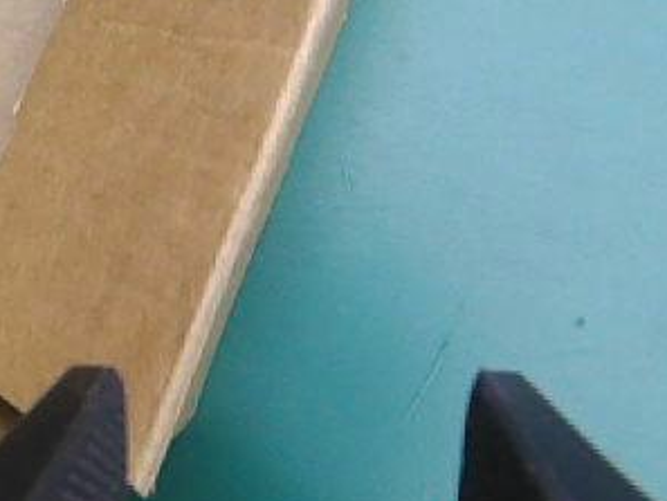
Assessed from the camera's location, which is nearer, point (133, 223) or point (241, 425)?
point (133, 223)

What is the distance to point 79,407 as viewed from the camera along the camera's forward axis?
106mm

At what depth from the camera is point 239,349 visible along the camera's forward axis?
1.016ft

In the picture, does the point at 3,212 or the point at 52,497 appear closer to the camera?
the point at 52,497

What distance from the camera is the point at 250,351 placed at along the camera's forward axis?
0.310 metres

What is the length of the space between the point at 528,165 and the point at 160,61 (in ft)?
0.380

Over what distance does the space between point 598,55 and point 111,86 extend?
0.138 m

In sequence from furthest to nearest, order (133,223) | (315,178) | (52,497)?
(315,178) → (133,223) → (52,497)

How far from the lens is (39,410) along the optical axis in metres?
0.106

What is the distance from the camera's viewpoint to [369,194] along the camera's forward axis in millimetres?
309

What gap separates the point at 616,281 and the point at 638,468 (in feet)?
0.165

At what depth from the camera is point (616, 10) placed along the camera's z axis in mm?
311

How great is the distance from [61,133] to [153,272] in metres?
0.066

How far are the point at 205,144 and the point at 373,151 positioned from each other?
9.5 centimetres

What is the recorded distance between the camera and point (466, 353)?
0.310m

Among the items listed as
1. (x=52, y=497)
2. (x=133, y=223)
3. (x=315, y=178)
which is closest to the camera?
(x=52, y=497)

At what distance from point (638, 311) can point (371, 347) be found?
74mm

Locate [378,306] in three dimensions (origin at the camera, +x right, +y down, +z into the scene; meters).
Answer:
(0.012, 0.015, 0.310)

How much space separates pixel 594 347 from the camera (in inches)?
12.26

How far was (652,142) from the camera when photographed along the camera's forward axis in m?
0.312

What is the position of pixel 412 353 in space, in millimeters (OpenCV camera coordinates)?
(21, 28, 310)

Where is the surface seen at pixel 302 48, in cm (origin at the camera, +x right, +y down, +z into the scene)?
(-0.6, -3.8, 20.7)
